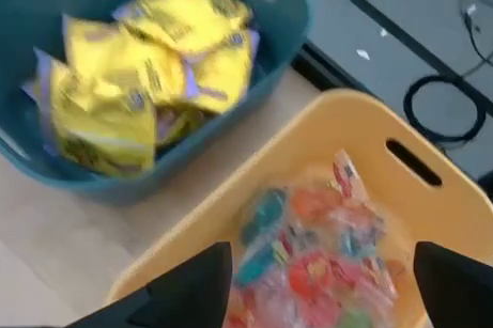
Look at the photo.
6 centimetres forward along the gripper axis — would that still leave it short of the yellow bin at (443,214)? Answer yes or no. yes
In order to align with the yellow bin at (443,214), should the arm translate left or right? right
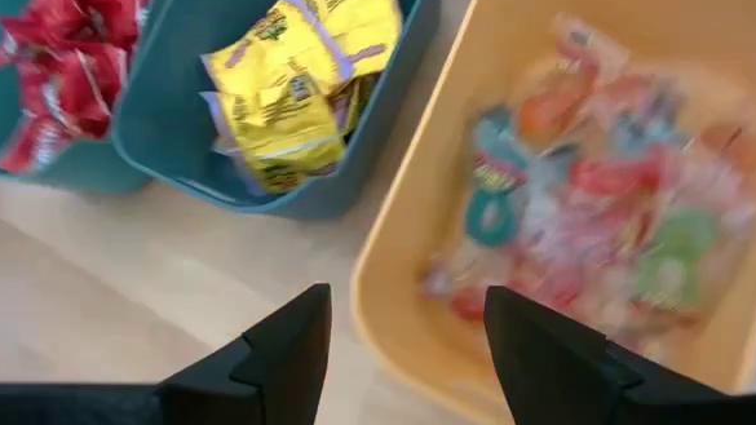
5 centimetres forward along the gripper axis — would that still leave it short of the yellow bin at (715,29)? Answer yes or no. yes
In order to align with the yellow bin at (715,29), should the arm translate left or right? right
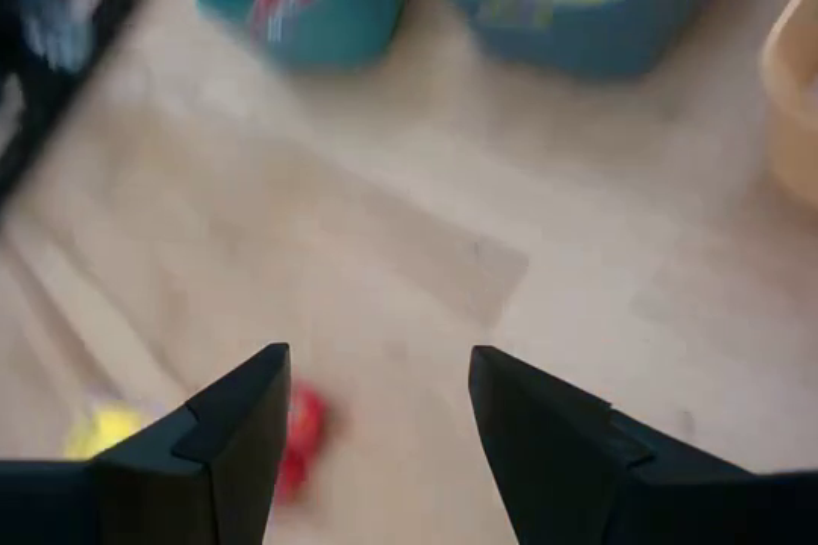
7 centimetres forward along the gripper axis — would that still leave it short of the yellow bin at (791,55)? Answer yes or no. yes
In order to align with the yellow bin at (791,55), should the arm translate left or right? right
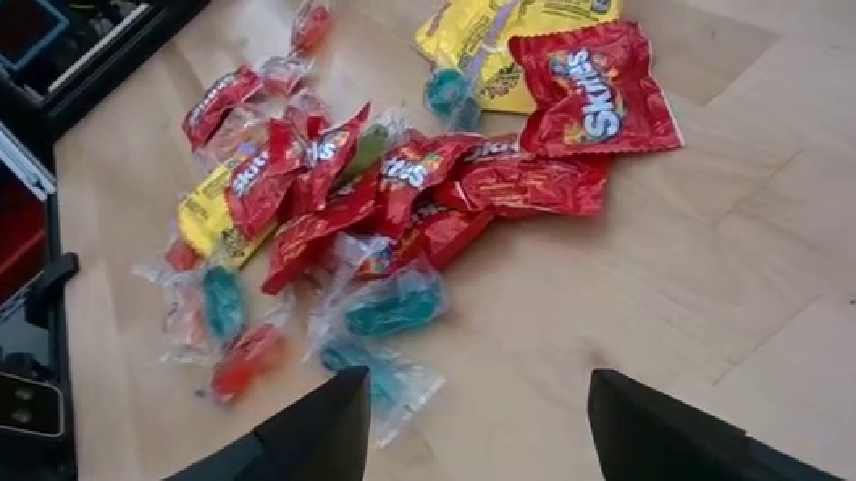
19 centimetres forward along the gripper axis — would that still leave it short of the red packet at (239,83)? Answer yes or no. yes
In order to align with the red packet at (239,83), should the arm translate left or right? left
